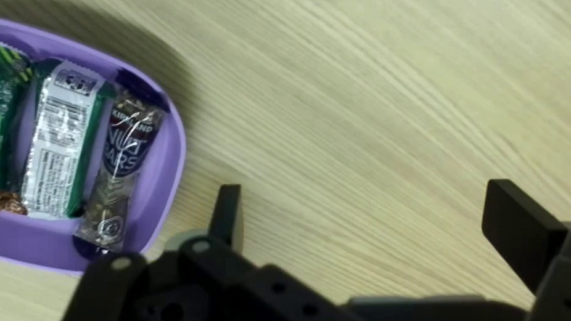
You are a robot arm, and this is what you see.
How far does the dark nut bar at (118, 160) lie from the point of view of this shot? roughly 0.306 m
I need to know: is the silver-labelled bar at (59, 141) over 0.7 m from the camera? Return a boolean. false
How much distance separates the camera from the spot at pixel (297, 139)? roughly 0.348 m
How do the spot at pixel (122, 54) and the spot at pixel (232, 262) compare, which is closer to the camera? the spot at pixel (232, 262)
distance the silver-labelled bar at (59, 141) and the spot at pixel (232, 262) roughly 0.240 m
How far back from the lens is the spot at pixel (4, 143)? roughly 0.300 m
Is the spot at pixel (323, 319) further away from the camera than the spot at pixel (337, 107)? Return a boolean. false
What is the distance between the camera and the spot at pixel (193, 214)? roughly 0.373 m
